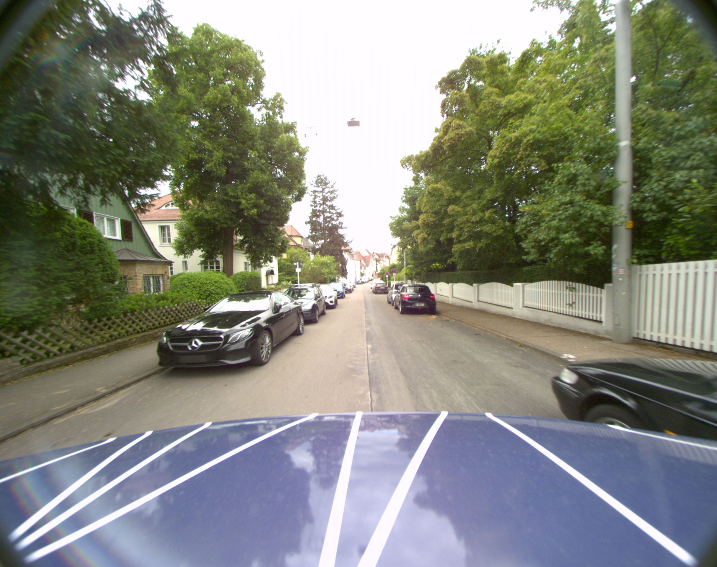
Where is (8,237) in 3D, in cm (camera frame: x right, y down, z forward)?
(-642, -89, 460)

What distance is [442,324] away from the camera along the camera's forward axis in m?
10.2

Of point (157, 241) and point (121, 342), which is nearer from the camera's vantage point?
point (121, 342)

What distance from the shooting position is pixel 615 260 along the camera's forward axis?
17.5 feet

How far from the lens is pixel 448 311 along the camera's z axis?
43.9ft

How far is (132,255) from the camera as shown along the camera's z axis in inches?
490

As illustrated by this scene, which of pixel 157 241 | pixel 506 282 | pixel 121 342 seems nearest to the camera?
pixel 121 342

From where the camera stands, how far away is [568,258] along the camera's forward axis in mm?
6198

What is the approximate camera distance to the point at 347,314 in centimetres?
1346

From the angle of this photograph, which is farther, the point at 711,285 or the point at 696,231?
the point at 696,231

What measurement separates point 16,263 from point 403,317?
36.7 feet

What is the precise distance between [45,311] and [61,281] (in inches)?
32.2

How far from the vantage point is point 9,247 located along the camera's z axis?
4614 millimetres

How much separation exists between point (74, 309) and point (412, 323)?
9.67m

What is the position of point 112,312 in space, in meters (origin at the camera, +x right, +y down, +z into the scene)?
(-6.11, 0.66, 6.22)

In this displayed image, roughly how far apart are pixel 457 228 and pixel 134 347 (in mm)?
11405

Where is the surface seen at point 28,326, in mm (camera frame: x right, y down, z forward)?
(-5819, 705, 4418)

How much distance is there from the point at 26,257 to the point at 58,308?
44.9 inches

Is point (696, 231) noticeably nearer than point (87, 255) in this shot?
Yes

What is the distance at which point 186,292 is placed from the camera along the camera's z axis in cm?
1034

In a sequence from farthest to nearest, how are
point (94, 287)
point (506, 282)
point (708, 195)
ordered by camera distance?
point (506, 282)
point (94, 287)
point (708, 195)

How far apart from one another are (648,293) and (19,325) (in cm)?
1166

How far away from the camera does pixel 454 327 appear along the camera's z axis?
9318mm
